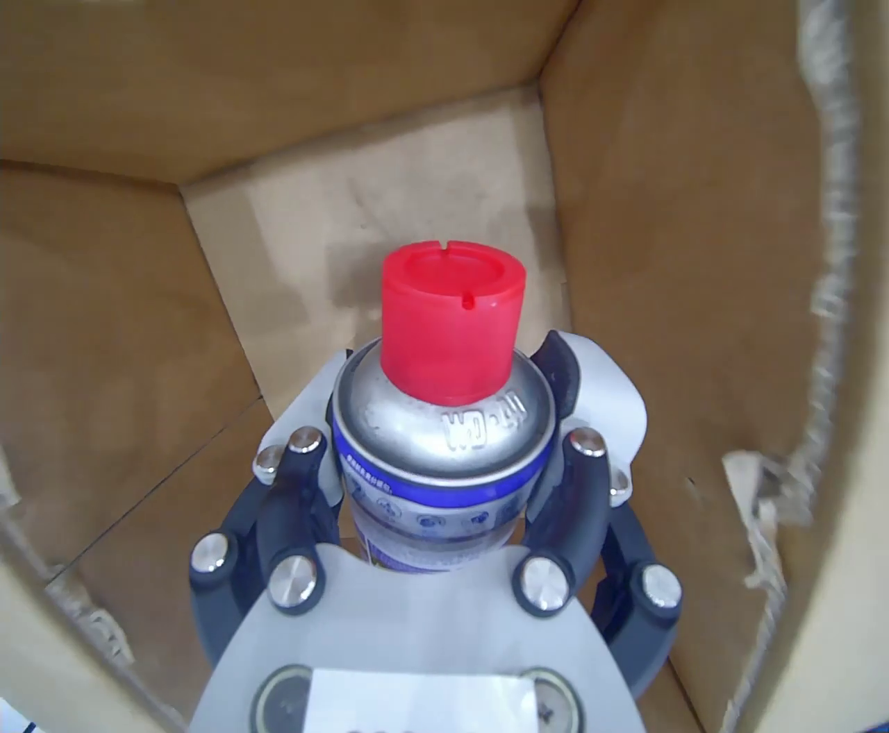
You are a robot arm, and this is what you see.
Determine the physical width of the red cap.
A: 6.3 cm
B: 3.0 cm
B
